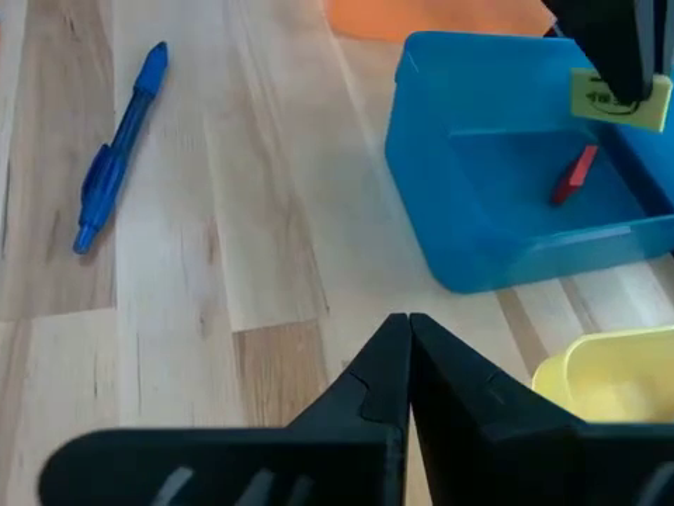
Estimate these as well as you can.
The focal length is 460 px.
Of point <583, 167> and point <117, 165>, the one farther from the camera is point <583, 167>.
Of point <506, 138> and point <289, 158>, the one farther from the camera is point <506, 138>.
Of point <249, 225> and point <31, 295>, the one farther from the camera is point <249, 225>.
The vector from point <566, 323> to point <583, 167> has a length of 100 millimeters.
